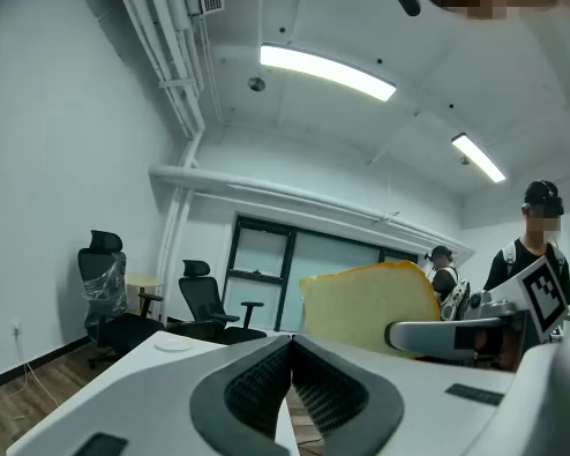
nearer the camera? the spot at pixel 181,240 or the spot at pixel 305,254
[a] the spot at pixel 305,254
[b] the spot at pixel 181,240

b

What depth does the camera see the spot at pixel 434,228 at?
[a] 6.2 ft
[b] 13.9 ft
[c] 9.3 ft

c

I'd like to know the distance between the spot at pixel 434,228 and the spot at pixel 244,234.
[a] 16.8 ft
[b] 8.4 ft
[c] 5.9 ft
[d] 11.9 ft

d

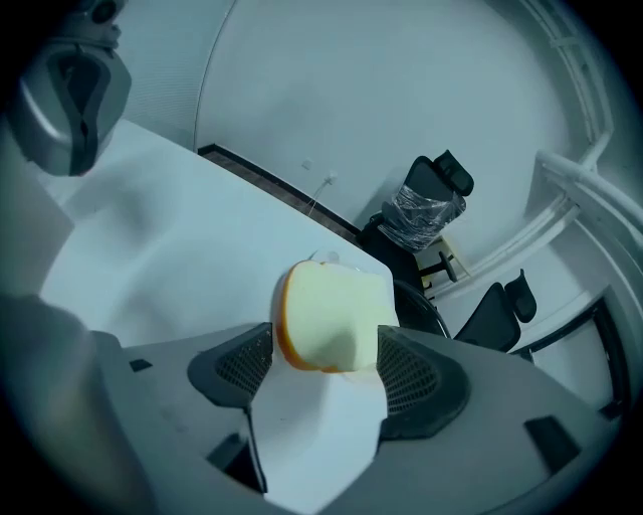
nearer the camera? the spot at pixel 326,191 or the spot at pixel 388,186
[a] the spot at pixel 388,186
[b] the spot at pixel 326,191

a

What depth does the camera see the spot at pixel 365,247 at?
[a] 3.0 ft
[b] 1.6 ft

a

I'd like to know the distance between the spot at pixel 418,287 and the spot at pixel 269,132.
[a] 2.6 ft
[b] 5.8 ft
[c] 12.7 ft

b

